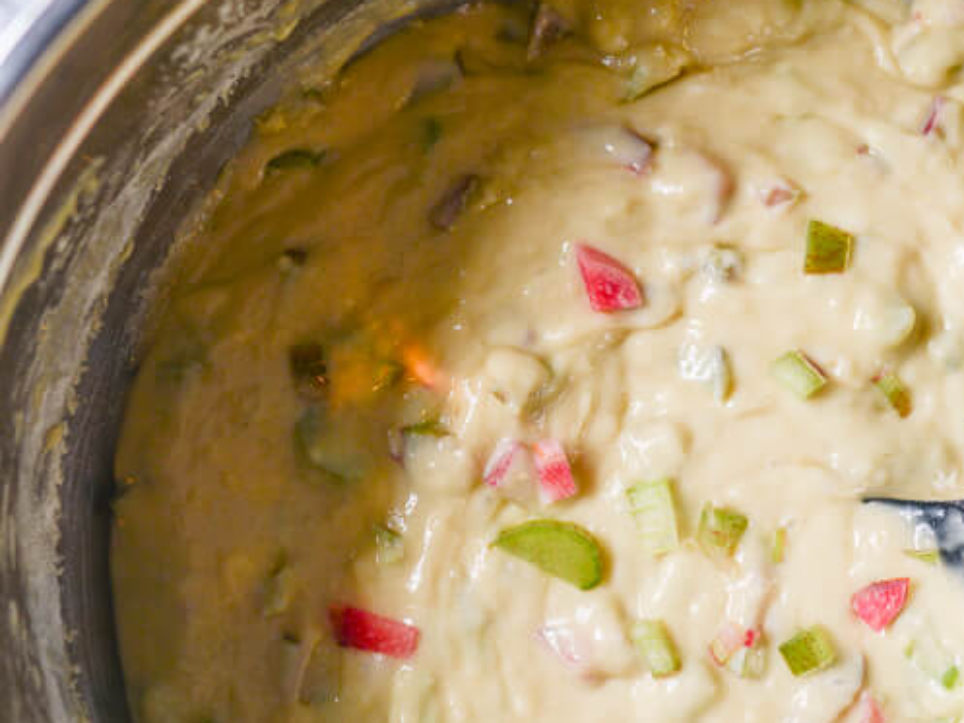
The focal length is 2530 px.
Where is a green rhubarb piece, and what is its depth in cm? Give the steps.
Location: (555, 551)
Opposite edges: (505, 530), (602, 570)
Apparent size = sqrt((602 - 505)^2 + (570 - 530)^2) = 105 px
Real size ≈ 1.9 cm
Distance = focal length * real size / apparent size = 2530 * 1.9 / 105 = 45.8 cm
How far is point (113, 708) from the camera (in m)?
0.450
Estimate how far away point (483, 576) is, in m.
0.468
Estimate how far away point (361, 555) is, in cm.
46.8
